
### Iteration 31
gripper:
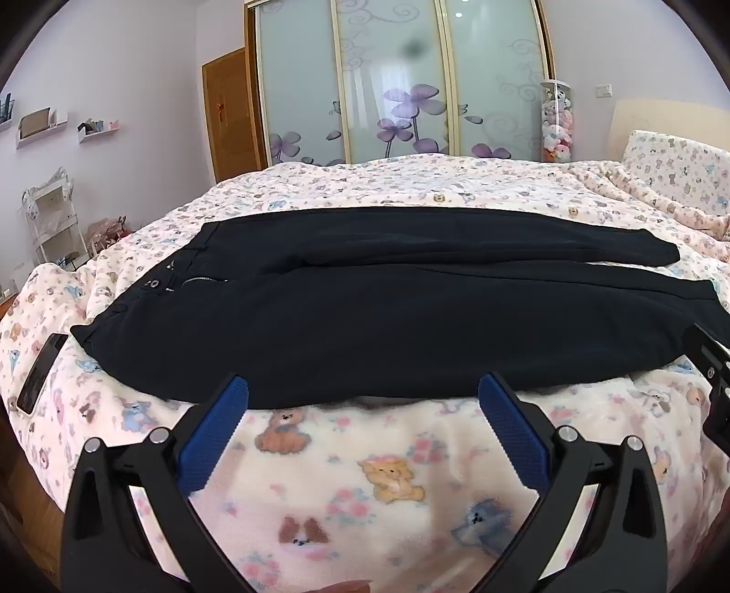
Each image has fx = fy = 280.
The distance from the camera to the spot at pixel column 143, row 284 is 33.6 cm.

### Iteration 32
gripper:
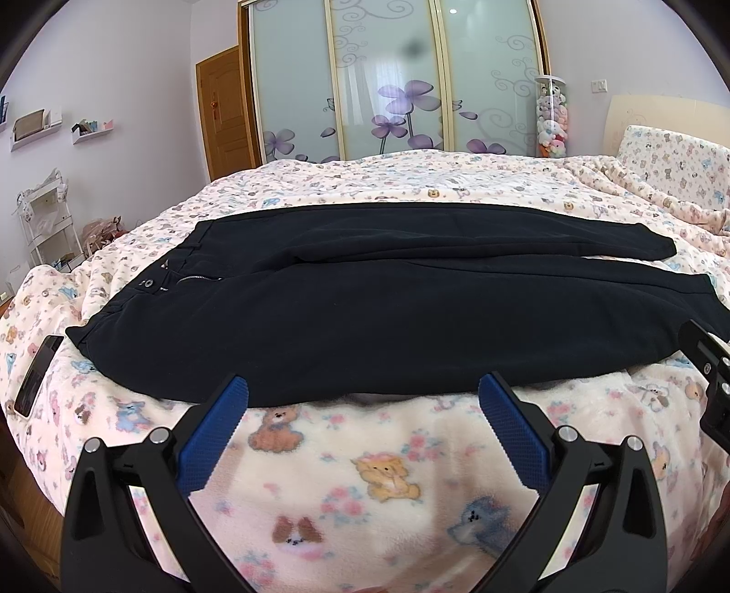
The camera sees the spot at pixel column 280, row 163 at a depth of 115.6 cm.
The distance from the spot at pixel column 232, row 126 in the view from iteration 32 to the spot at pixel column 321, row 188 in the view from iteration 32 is 265.8 cm.
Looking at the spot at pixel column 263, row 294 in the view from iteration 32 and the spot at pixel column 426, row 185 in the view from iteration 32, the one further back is the spot at pixel column 426, row 185 in the view from iteration 32.

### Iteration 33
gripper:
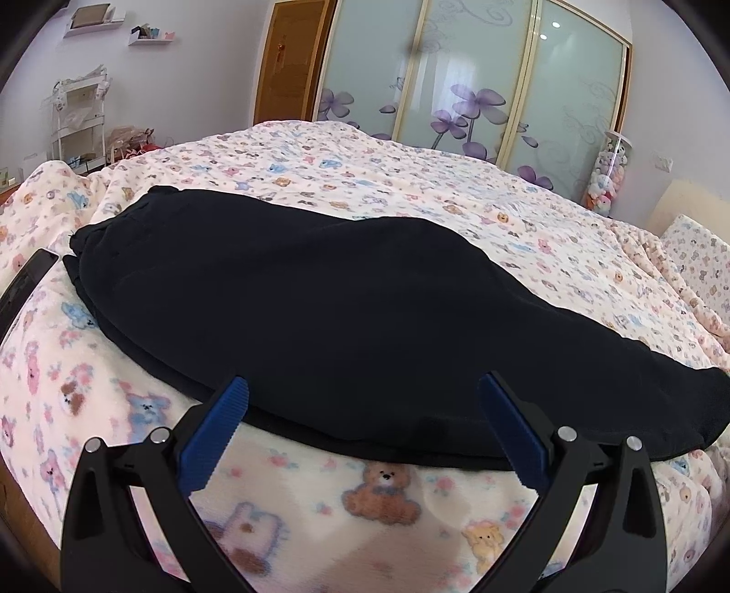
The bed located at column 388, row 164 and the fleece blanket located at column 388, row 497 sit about 75.5 cm from each other.
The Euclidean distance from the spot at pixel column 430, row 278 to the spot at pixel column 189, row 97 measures 280.4 cm.

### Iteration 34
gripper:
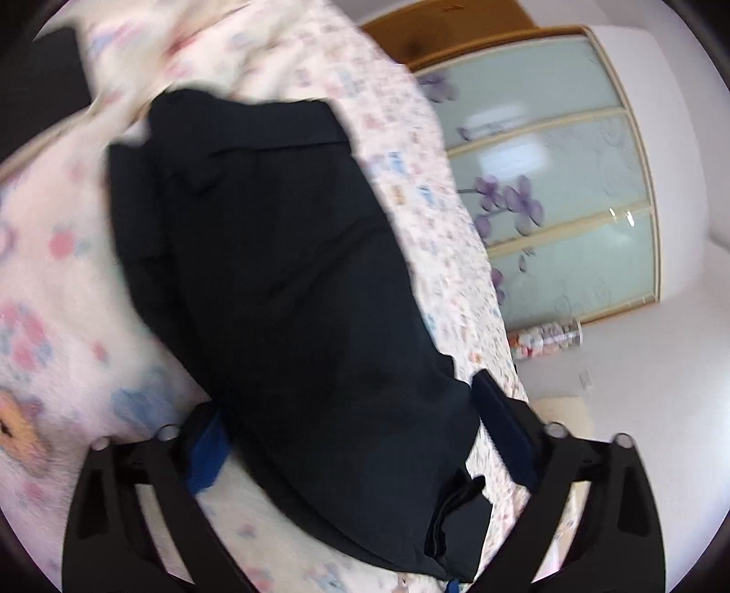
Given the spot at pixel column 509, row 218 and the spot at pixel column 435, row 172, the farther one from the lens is the spot at pixel column 509, row 218.
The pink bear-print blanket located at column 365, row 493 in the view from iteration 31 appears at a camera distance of 10.7 cm.
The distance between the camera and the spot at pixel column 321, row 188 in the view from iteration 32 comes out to 74.4 cm.
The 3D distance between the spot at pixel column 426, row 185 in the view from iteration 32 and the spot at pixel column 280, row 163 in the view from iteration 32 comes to 82.4 cm.
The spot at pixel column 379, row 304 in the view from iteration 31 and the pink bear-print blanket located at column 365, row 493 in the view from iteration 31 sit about 15.7 cm from each other.
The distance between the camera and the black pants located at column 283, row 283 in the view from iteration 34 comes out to 11.9 cm.
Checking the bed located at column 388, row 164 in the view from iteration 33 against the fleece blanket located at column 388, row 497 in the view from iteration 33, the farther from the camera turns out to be the bed.
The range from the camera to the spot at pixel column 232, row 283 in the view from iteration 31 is 29.7 cm.
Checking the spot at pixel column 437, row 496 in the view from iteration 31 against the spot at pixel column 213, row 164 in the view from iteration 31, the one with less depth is the spot at pixel column 437, row 496 in the view from iteration 31.
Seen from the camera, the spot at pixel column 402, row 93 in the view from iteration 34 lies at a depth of 53.0 cm.
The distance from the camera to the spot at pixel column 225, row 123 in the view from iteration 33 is 228.5 cm.
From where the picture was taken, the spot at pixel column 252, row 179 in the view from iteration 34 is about 11.0 cm away.
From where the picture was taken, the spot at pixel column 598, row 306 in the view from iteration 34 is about 187.1 cm away.
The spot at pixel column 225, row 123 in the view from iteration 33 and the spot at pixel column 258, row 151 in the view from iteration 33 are 261.7 cm apart.
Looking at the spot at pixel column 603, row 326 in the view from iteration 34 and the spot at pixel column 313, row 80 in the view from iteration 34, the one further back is the spot at pixel column 603, row 326 in the view from iteration 34.
